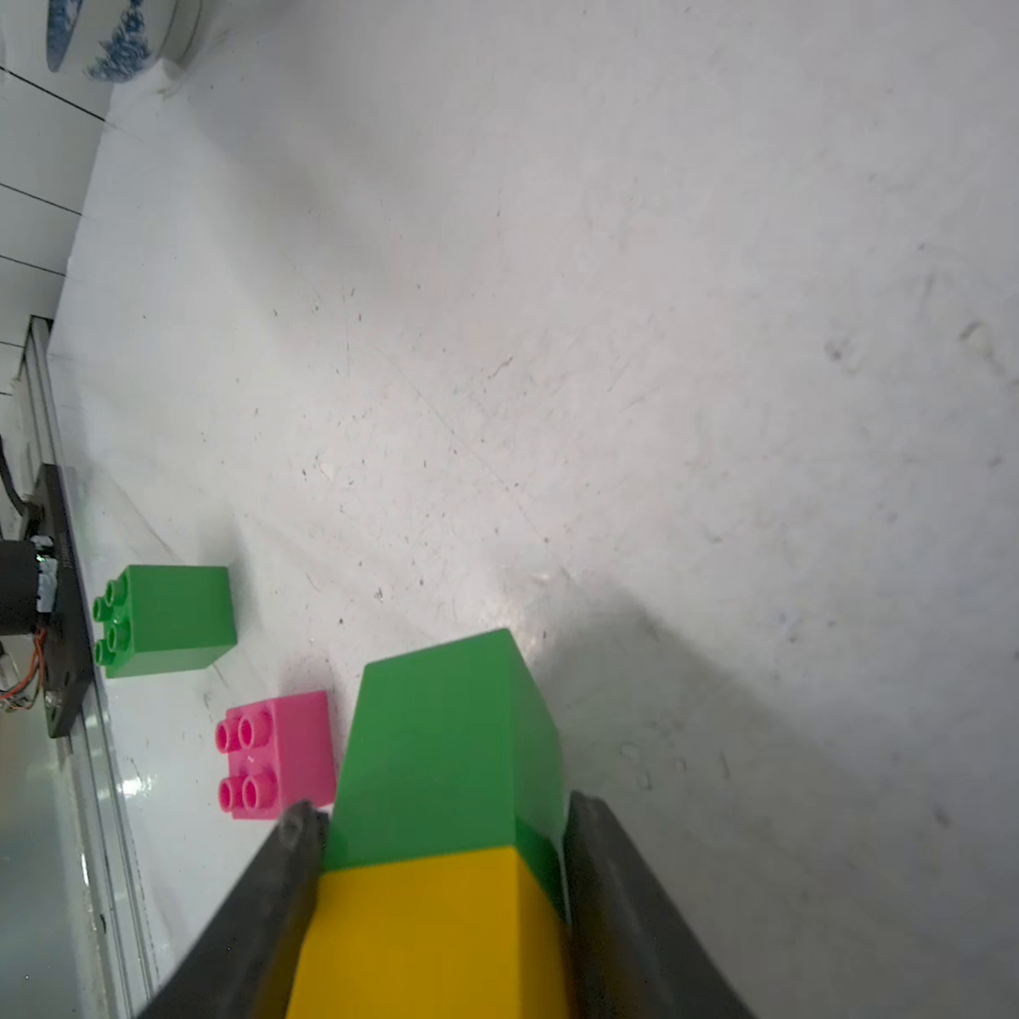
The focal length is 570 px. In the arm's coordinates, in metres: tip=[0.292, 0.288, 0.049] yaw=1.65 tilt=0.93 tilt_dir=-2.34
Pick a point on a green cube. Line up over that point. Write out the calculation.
Green cube: pixel (447, 742)
Going straight down, the gripper lands at: (453, 834)
Error right in the image: about 0.002 m
Error up in the image: about 0.014 m
Image right, in the arm's axes = (cos(yaw), sin(yaw)) = (cos(1.65), sin(1.65)) = (-0.079, 0.997)
Image up, in the arm's axes = (-sin(yaw), cos(yaw)) = (-0.997, -0.079)
Move = error right * image right + error up * image up = 0.002 * (-0.079, 0.997) + 0.014 * (-0.997, -0.079) = (-0.014, 0.001) m
New position = tip + move = (0.292, 0.288) + (-0.014, 0.001) = (0.278, 0.289) m
Distance to move = sqrt((-0.014)^2 + 0.001^2) = 0.014 m
Already lined up (within 0.02 m)? 0.014 < 0.02, so yes
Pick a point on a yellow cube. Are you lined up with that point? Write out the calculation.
Yellow cube: pixel (432, 934)
Going straight down, the gripper lands at: (453, 834)
Error right in the image: about 0.013 m (as if seen from straight overhead; perspective puts the point's pixel left of the landing spot)
Error up in the image: about -0.004 m
Image right, in the arm's axes = (cos(yaw), sin(yaw)) = (cos(1.65), sin(1.65)) = (-0.079, 0.997)
Image up, in the arm's axes = (-sin(yaw), cos(yaw)) = (-0.997, -0.079)
Move = error right * image right + error up * image up = 0.013 * (-0.079, 0.997) + (-0.004) * (-0.997, -0.079) = (0.003, 0.013) m
New position = tip + move = (0.292, 0.288) + (0.003, 0.013) = (0.295, 0.301) m
Distance to move = sqrt(0.003^2 + 0.013^2) = 0.013 m
Lined up (within 0.02 m)? 0.013 < 0.02, so yes
